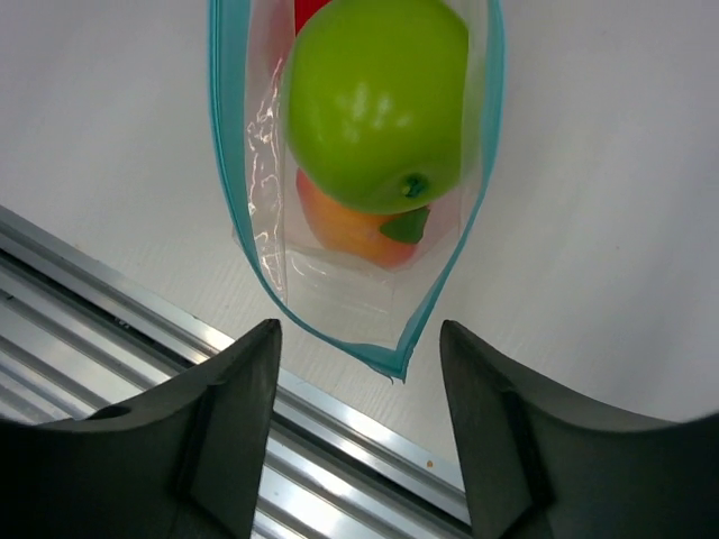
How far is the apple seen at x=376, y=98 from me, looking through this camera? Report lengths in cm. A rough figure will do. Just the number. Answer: 13
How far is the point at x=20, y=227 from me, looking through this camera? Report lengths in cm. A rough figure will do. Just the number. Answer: 32
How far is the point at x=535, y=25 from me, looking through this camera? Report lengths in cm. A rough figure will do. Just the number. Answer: 28
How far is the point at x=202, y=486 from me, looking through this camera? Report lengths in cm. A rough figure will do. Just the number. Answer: 8
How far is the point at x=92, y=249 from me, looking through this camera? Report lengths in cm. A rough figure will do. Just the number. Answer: 31
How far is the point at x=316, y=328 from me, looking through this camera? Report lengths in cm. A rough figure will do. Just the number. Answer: 29
